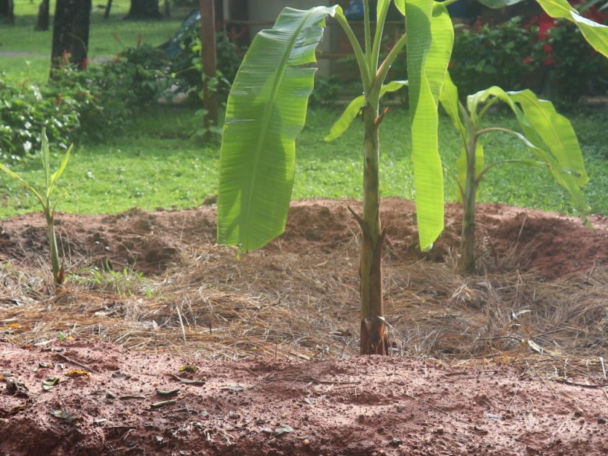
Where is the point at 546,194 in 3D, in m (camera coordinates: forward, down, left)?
(7.91, -0.24, -1.73)

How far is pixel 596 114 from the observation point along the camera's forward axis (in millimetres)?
11305

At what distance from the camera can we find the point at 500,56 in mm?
11761

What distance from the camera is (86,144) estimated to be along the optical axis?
10.4 m

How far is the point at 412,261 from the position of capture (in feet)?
18.5

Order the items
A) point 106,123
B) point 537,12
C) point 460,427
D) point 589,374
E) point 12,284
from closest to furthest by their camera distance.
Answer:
point 460,427, point 589,374, point 12,284, point 106,123, point 537,12

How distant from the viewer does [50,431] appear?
10.2 ft

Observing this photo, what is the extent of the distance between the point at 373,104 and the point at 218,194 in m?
0.75

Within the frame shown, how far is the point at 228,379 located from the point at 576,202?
1.86 meters

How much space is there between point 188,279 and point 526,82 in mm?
7906

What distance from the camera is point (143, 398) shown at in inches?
129

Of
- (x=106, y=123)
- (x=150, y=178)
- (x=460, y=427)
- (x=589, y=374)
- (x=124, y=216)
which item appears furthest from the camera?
(x=106, y=123)

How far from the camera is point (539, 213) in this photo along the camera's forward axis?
603cm

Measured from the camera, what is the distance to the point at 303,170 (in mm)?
8854

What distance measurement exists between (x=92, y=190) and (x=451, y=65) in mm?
5529

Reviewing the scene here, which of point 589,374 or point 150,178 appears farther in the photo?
point 150,178

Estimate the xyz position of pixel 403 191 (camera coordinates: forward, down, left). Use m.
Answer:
(7.88, -0.26, -0.71)

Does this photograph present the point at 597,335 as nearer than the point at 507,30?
Yes

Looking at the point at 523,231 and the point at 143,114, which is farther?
the point at 143,114

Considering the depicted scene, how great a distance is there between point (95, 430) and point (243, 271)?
2316 mm

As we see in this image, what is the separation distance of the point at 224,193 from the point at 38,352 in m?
0.86

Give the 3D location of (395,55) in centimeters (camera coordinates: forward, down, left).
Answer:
(370, -57, -31)

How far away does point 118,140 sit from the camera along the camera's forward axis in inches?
417
